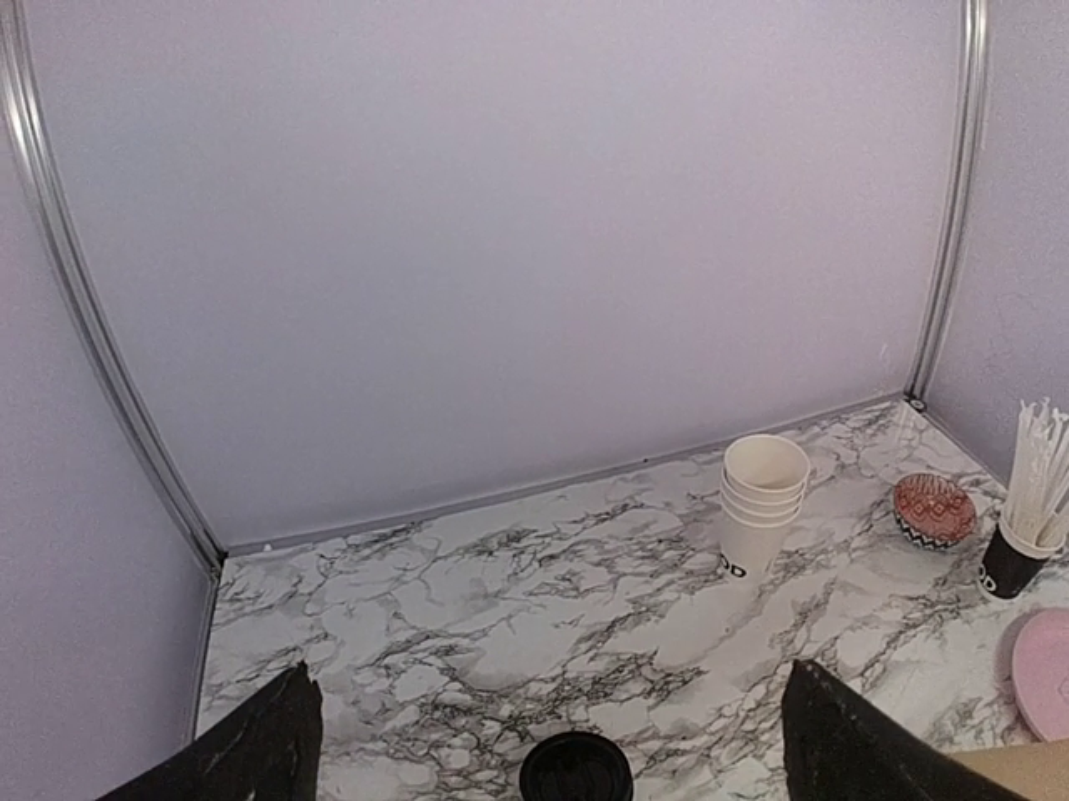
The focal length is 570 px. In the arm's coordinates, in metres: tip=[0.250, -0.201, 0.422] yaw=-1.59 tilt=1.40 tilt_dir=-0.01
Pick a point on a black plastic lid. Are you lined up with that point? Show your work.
Black plastic lid: at (577, 766)
Where the gripper would land if lowered straight down: below the image
Offset right in the image ≈ -0.002 m
Offset up in the image ≈ 0.124 m
Image right, in the arm's axes = (cos(yaw), sin(yaw)) = (cos(-1.59), sin(-1.59)) = (-0.019, -1.000)
Image up, in the arm's axes = (-sin(yaw), cos(yaw)) = (1.000, -0.019)
Move = offset right × image right + offset up × image up = -0.002 × (-0.019, -1.000) + 0.124 × (1.000, -0.019) = (0.124, 0.000) m
New position = tip + move = (0.250, -0.201) + (0.124, 0.000) = (0.374, -0.201) m
Distance to move = √(0.124² + 0.000²) = 0.124 m
Lined up (within 0.02 m)? 0.124 ≥ 0.02, so no
